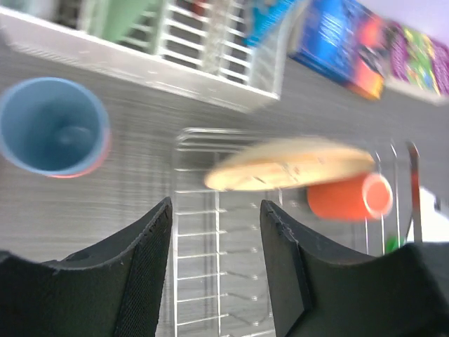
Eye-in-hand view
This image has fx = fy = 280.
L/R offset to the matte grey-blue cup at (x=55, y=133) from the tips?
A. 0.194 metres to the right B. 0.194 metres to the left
B
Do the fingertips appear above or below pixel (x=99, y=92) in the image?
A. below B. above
A
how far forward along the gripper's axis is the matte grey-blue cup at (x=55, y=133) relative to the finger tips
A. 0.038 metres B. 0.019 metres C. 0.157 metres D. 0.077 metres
C
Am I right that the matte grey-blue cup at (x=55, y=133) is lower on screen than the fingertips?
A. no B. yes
A
